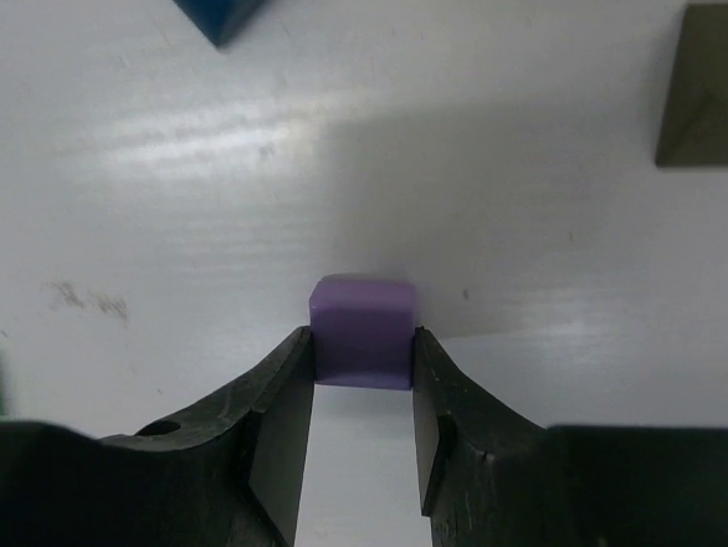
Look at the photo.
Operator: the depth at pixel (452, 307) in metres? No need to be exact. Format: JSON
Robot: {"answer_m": 0.15}
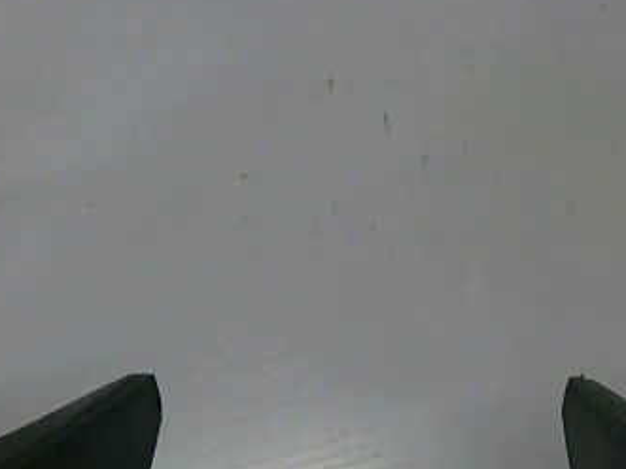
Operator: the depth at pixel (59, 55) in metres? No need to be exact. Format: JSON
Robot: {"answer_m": 0.45}
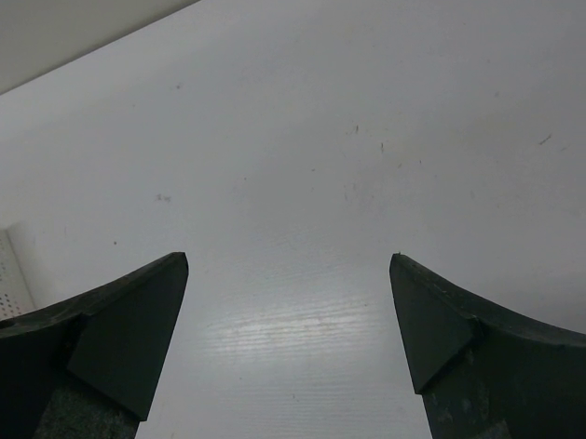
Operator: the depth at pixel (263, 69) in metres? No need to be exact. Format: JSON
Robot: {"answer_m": 0.47}
